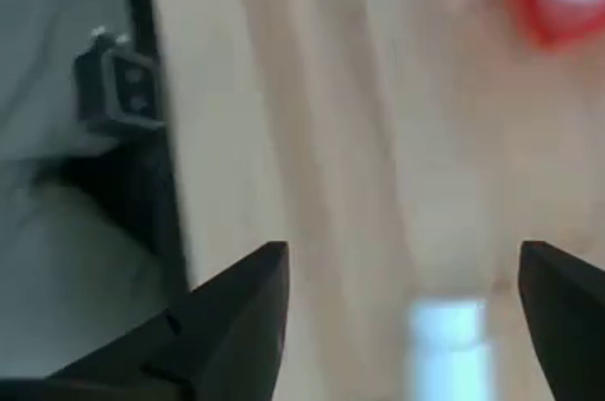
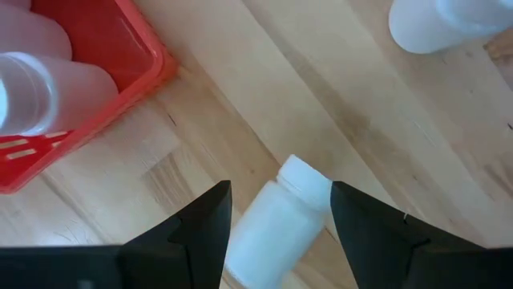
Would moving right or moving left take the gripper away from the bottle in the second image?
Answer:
right
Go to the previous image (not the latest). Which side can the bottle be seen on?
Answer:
right
